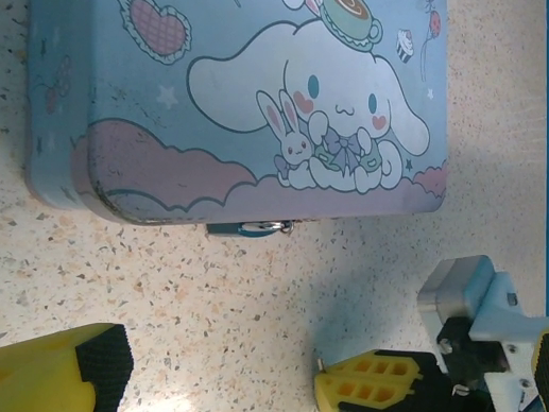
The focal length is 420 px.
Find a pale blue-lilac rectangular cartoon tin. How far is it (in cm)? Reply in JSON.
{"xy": [220, 81], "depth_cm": 11.8}
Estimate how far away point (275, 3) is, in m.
0.133
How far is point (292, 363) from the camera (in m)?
0.238
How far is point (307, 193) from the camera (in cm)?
14.3
